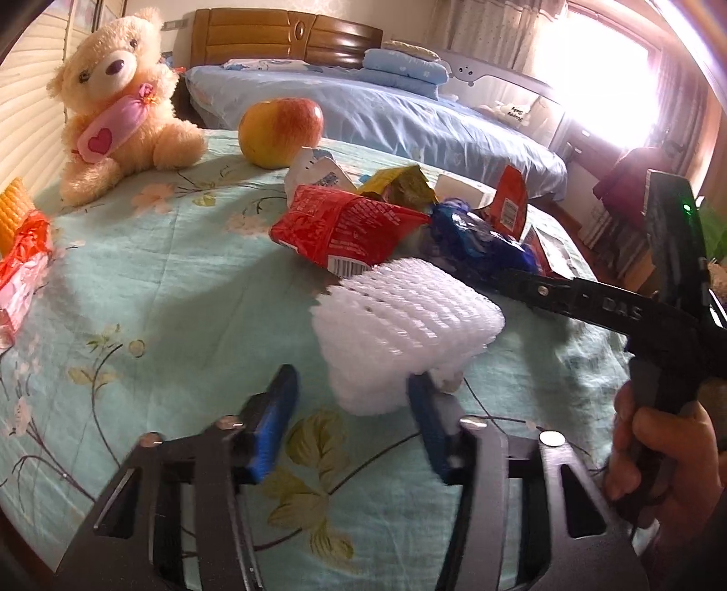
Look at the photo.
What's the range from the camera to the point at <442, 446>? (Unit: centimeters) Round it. approx. 7 centimeters
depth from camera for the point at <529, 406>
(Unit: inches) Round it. approx. 5 inches
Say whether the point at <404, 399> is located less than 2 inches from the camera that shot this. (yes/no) no
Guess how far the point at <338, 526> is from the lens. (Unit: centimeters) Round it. approx. 8 centimeters
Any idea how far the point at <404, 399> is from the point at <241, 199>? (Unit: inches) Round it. approx. 8 inches
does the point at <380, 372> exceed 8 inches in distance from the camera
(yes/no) no
